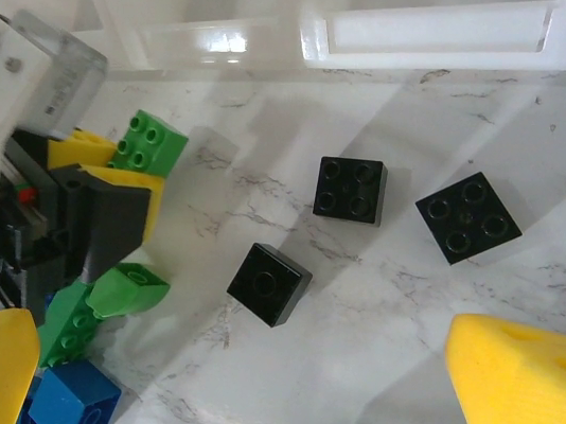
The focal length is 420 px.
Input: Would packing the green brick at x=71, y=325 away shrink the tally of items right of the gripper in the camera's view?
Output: no
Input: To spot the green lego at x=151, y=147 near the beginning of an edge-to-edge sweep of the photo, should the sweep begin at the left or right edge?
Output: left
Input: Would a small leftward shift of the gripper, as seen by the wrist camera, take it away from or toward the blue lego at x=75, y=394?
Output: toward
